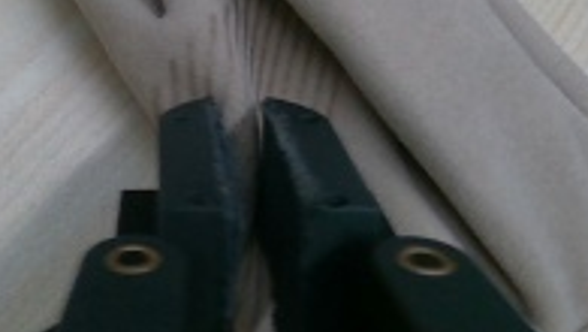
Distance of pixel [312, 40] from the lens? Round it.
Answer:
Roughly 12 centimetres from the viewpoint.
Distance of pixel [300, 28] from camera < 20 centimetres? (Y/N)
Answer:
Y
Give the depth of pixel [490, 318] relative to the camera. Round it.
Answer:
Estimated at 7 centimetres.
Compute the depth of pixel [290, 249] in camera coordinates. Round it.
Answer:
The camera is 8 centimetres from pixel [290, 249].
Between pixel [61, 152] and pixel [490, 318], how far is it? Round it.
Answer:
Best guess: 8 centimetres.
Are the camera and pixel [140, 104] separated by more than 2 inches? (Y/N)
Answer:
Y
